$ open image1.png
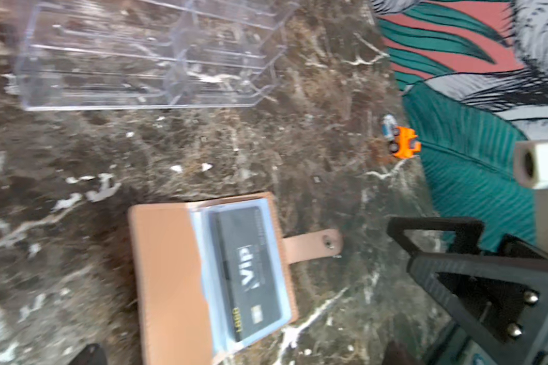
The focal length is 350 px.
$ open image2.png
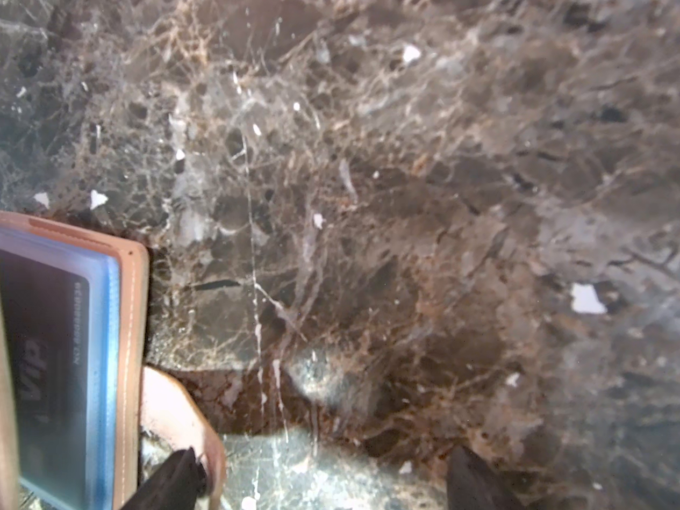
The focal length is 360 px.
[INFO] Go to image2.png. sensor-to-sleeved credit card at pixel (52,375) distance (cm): 12.4
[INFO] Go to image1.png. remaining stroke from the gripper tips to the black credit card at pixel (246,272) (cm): 14.1
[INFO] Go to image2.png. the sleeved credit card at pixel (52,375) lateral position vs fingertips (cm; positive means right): -9.2
